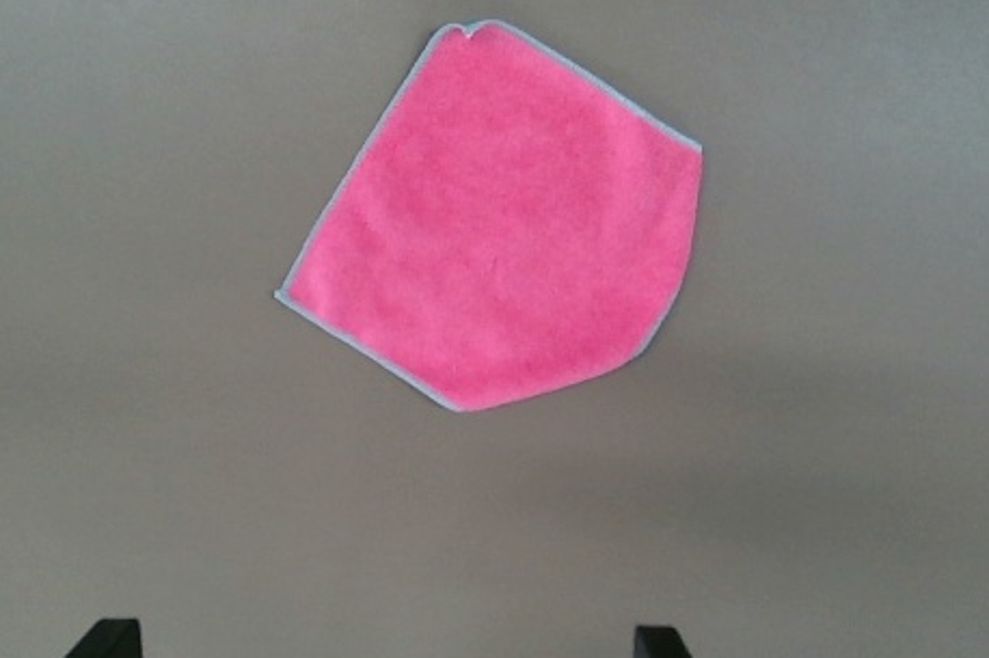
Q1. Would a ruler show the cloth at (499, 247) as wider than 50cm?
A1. No.

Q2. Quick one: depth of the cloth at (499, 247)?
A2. Approximately 57.5cm.

